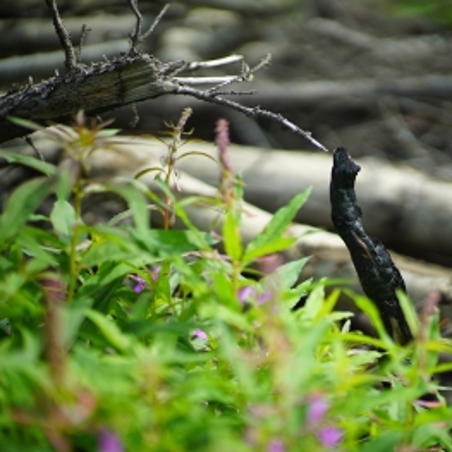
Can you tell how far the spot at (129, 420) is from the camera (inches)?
27.4

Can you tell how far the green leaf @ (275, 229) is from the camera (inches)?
34.8

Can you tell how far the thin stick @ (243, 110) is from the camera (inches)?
42.1

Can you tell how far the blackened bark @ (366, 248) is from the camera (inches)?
42.0

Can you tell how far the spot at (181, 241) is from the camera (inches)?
33.1

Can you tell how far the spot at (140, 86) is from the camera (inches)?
41.4

